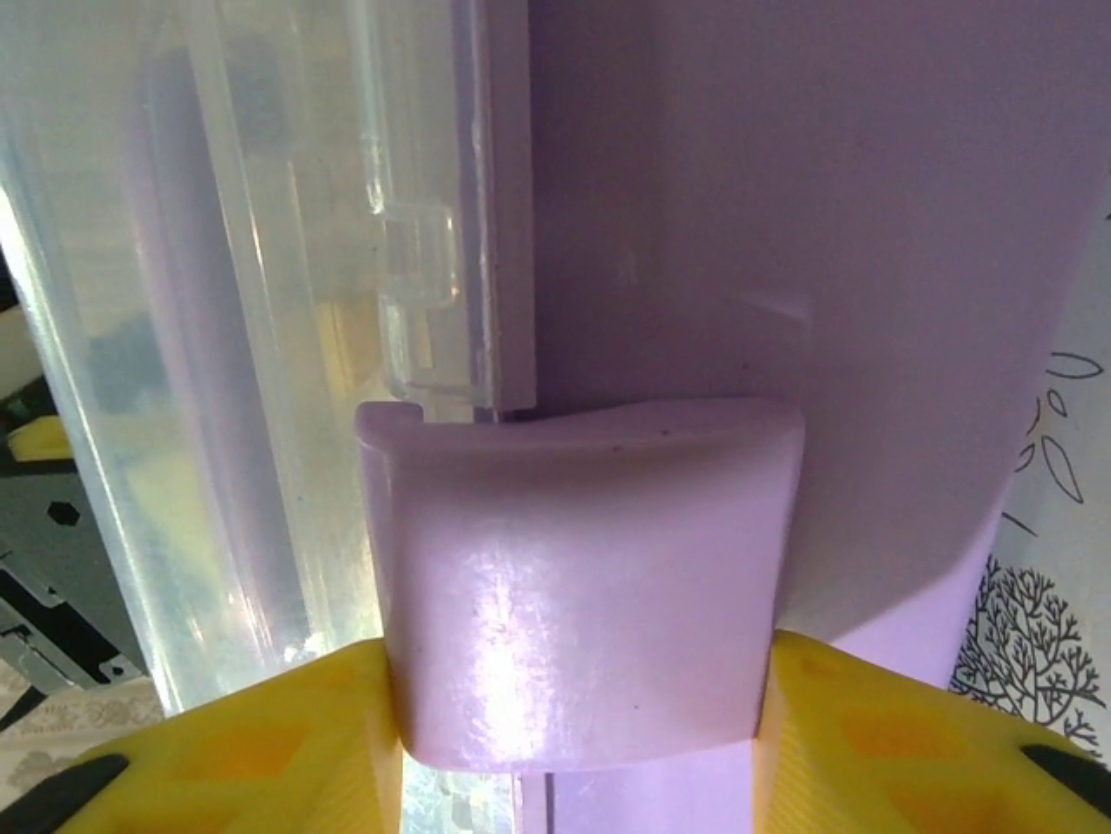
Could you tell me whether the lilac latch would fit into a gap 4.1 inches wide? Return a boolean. True
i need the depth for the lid About 3.1 inches
